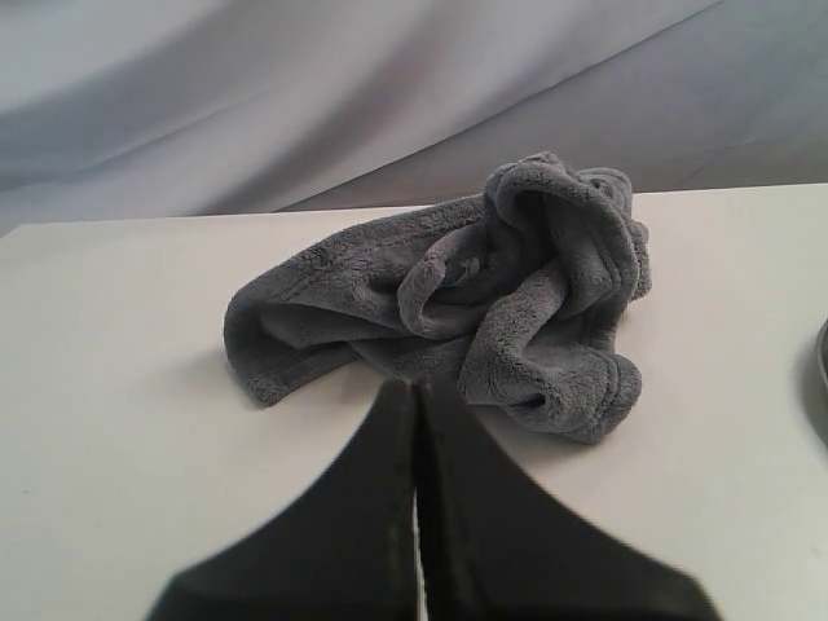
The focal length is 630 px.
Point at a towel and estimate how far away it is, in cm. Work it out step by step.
Pixel: (492, 290)
Opposite edges: (281, 265), (626, 305)
Apparent size = sqrt((626 - 281)**2 + (305 - 265)**2) = 347 px
True size ~ 23.8 cm
Depth = focal length * true size / apparent size = 630 * 23.8 / 347 = 43.2 cm
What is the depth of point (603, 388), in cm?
36.1
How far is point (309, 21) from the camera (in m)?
0.999
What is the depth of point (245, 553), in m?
0.061
